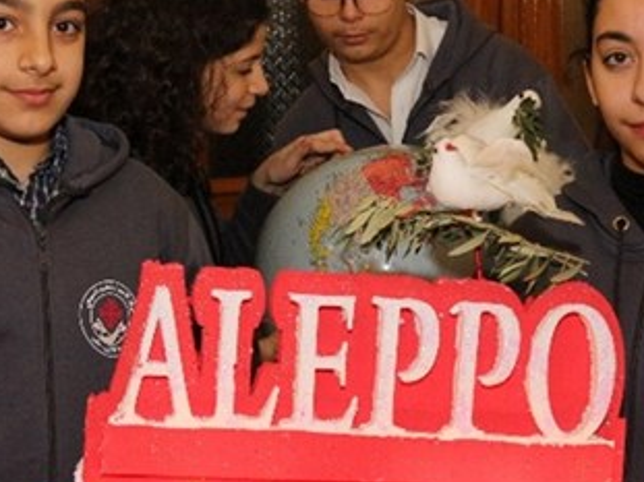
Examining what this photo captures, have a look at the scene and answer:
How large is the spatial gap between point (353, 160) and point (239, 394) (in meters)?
0.56

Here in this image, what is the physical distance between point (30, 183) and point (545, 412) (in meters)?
0.75

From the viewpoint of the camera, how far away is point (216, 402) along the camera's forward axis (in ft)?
6.88

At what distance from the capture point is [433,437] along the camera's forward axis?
2.09 meters

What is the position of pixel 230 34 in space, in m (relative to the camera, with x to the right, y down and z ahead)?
(-0.16, -0.37, 2.95)

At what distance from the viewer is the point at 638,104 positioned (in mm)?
2226

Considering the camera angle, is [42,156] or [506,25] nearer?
[42,156]

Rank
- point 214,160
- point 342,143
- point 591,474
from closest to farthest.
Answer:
point 591,474 < point 342,143 < point 214,160

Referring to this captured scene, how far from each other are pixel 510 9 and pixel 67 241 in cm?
295

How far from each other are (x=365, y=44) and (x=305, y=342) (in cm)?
124

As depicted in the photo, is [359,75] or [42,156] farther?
[359,75]

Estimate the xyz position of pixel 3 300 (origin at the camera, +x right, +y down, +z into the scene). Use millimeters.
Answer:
(-406, 76, 2115)

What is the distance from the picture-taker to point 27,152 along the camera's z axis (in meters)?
2.25

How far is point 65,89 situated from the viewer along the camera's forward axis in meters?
2.17

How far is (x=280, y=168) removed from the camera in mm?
2955

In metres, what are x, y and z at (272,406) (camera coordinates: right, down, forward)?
(-0.06, 0.21, 2.10)

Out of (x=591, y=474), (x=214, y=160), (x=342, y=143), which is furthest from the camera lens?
(x=214, y=160)

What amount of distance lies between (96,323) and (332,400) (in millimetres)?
327

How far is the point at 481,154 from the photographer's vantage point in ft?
6.87

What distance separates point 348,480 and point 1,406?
450 mm

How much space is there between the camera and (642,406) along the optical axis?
7.29 feet

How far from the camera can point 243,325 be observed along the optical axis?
6.88 feet

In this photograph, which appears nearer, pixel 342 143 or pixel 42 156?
pixel 42 156
